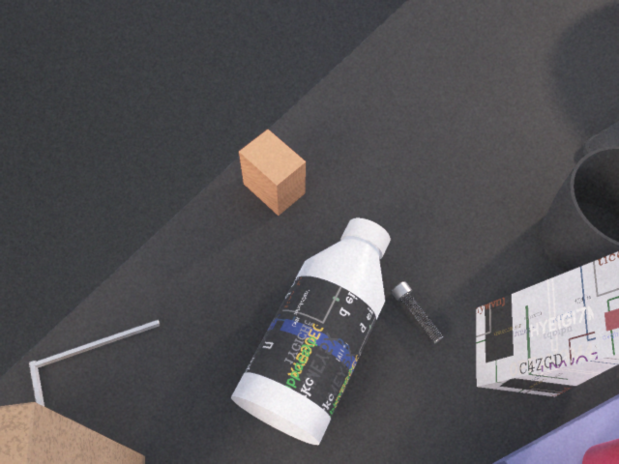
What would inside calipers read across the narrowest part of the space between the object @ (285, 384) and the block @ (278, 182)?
0.049 m
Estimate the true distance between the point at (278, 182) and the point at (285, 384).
0.139 m
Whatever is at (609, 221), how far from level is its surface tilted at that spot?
0 deg
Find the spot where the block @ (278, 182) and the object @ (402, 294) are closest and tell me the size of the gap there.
0.098 m
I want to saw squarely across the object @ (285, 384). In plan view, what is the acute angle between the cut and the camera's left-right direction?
24 deg
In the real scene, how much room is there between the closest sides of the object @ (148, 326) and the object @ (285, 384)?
0.074 m
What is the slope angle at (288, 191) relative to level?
90 deg
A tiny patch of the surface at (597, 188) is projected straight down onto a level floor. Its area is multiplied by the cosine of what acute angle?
83 deg
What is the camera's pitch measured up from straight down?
27 deg
